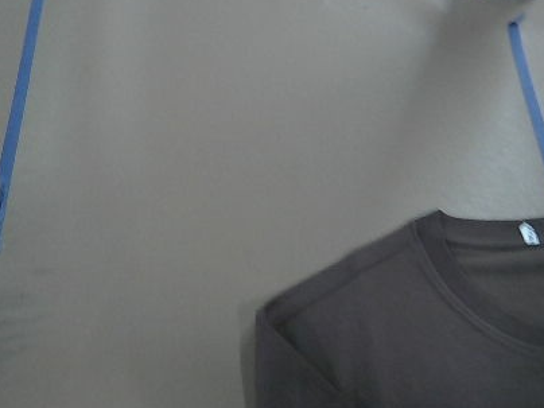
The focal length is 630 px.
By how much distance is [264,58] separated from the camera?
51.0cm

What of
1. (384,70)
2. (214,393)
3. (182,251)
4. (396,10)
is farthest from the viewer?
(396,10)

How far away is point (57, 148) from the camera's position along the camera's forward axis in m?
0.467

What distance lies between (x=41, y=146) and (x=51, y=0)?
0.480 ft

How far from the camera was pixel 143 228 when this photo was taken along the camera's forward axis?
17.13 inches

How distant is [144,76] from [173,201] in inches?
4.57

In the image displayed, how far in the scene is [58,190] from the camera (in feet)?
1.477

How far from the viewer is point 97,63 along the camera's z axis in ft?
1.661

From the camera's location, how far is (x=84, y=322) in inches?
15.83

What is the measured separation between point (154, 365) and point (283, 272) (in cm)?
10.0

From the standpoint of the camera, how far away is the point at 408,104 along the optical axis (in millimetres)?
487

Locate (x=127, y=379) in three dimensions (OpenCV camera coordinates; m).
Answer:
(-0.087, 0.106, 0.384)

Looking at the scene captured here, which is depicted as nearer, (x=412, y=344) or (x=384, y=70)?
(x=412, y=344)

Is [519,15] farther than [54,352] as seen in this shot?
Yes

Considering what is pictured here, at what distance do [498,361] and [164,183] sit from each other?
25.6cm

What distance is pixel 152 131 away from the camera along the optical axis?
0.475 m

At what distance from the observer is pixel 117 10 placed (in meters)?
0.535

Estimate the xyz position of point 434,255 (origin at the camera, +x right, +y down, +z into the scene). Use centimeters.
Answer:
(11.1, 3.5, 42.1)

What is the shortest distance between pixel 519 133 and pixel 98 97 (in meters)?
0.323

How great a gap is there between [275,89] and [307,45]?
5.4 centimetres

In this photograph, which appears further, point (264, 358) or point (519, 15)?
point (519, 15)

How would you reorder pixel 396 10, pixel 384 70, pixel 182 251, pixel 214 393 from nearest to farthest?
pixel 214 393 < pixel 182 251 < pixel 384 70 < pixel 396 10

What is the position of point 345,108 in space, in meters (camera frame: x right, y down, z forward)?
(0.057, -0.074, 0.485)
